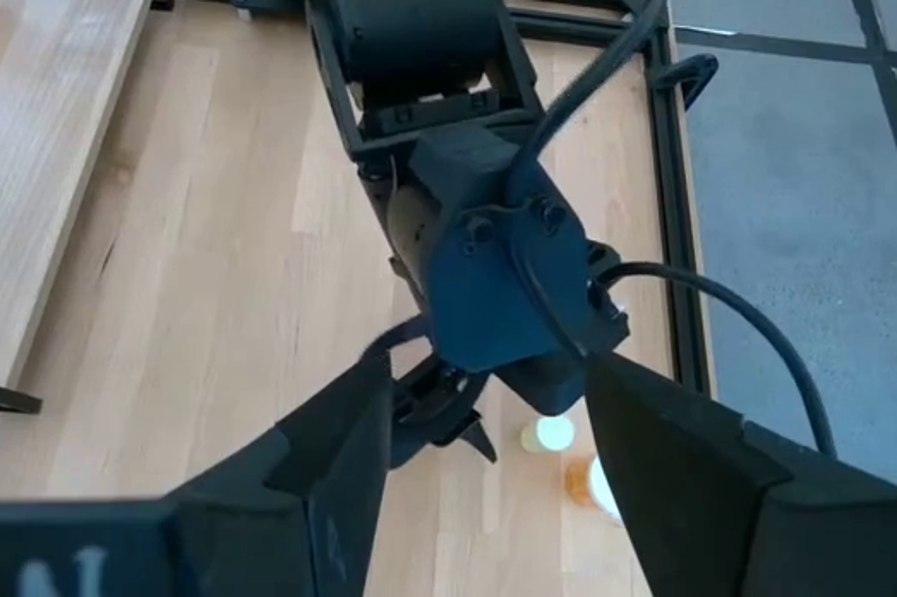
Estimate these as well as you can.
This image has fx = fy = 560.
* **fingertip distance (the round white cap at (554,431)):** 12 in.
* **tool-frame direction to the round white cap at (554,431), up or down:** Down.
